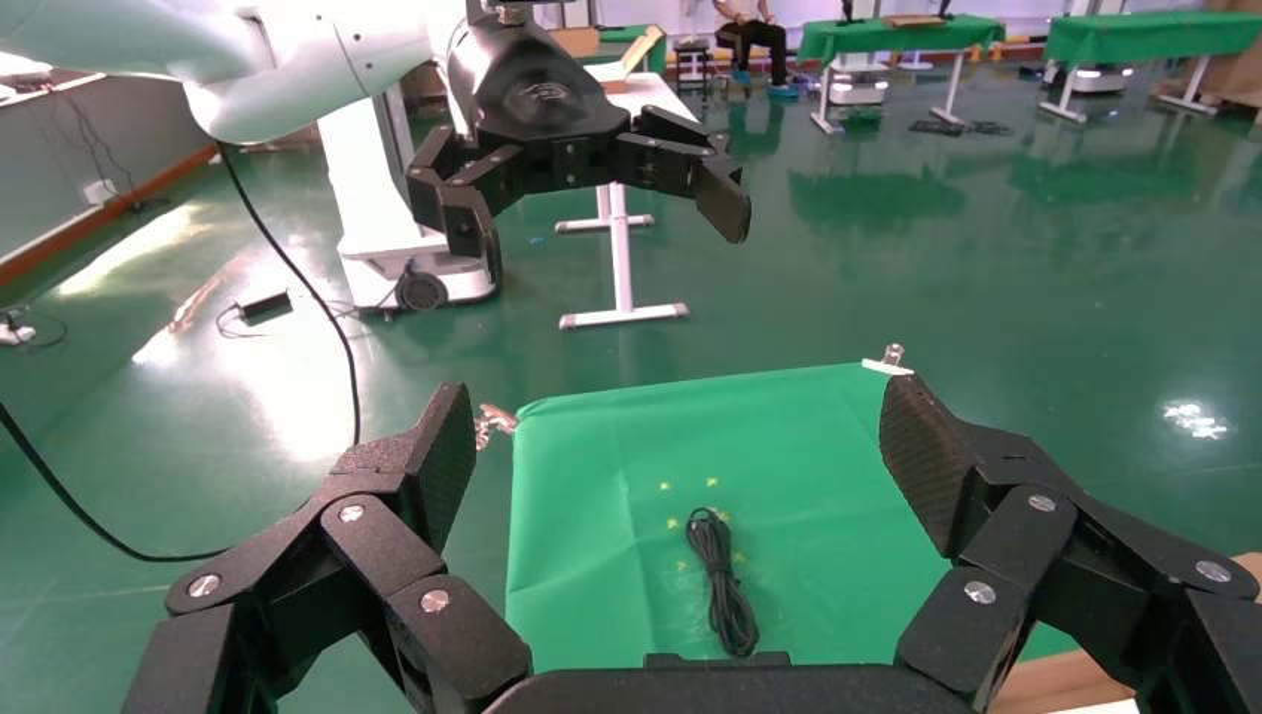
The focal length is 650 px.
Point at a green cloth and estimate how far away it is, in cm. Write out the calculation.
Location: (869, 36)
Endpoints: (802, 43), (1004, 32)
Size in the image = √((1004 - 802)² + (43 - 32)²) = 202 px
Real size ≈ 108.6 cm
Distance from the camera = focal length · real size / size in the image = 650 · 108.6 / 202 = 349.5 cm
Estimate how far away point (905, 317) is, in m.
2.028
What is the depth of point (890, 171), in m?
3.138
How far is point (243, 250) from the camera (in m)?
2.688
